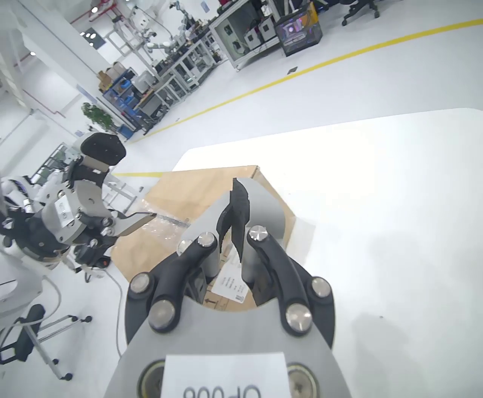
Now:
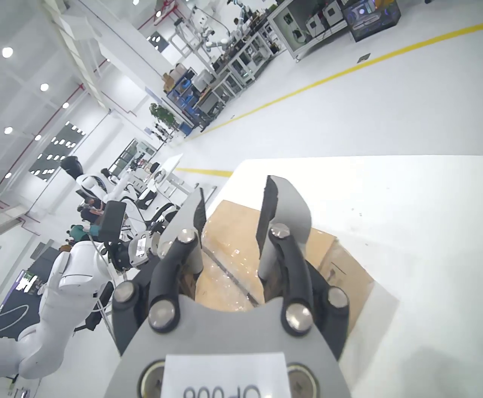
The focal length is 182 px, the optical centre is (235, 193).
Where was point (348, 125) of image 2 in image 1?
[281, 125]
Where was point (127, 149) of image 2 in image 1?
[54, 156]
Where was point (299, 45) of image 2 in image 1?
[239, 56]
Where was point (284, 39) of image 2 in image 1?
[225, 49]
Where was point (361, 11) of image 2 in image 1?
[290, 29]
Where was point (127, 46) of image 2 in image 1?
[56, 40]
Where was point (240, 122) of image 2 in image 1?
[185, 124]
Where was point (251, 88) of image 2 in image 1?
[195, 93]
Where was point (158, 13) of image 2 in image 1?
[94, 9]
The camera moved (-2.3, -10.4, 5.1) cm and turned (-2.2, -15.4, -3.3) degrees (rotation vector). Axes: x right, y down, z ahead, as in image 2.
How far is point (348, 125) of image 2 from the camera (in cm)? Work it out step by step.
In image 1: (281, 125)
Lens distortion: too large to triangulate
Depth by eye: about 140.4 cm
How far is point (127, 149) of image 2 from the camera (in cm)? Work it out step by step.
In image 1: (54, 156)
Lens distortion: too large to triangulate
Depth by eye: about 632.3 cm
